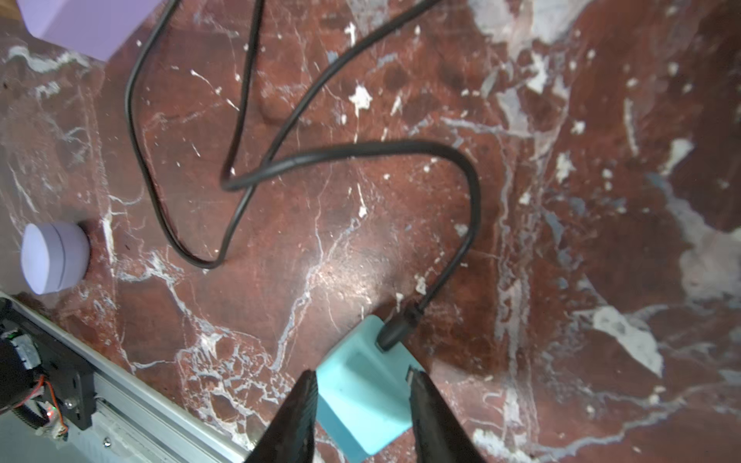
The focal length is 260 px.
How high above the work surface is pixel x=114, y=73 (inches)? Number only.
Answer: 0.0
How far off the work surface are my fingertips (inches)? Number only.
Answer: 1.4
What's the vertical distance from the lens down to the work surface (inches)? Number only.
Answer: 4.5
